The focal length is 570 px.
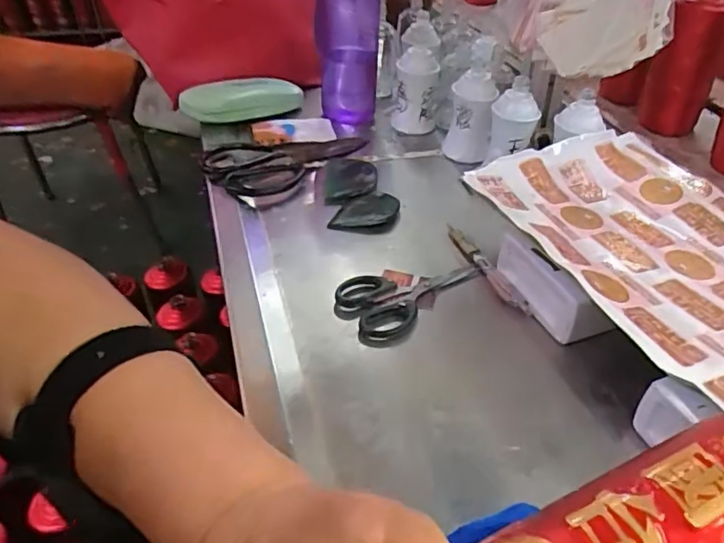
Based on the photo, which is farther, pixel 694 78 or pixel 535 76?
pixel 694 78

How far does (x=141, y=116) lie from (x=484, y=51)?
1.689 meters

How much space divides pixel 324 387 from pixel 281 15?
516 mm

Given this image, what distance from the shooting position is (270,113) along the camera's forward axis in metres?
0.727

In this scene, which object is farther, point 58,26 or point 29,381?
point 58,26

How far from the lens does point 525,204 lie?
0.508 meters

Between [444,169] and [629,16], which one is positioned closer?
[629,16]

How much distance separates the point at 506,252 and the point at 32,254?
13.50 inches

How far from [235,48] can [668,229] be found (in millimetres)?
571

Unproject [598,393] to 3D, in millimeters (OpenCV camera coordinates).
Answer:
(175, 90, 402)

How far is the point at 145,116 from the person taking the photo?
6.848 ft

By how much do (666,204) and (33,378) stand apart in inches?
19.81

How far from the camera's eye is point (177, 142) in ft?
6.606

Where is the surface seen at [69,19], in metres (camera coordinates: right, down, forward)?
(-1.097, -0.966, 2.314)

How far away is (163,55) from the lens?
0.751m

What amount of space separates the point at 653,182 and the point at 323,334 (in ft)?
1.175

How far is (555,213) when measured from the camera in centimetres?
50.4

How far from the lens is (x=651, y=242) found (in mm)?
468

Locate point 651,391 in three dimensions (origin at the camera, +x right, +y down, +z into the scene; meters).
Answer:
(0.191, 0.079, 0.354)

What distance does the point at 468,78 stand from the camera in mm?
641

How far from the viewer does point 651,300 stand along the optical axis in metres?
0.404

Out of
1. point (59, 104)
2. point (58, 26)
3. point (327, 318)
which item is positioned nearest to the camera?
point (327, 318)

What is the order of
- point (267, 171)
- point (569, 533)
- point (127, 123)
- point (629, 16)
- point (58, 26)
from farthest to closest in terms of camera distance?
point (58, 26)
point (127, 123)
point (267, 171)
point (629, 16)
point (569, 533)
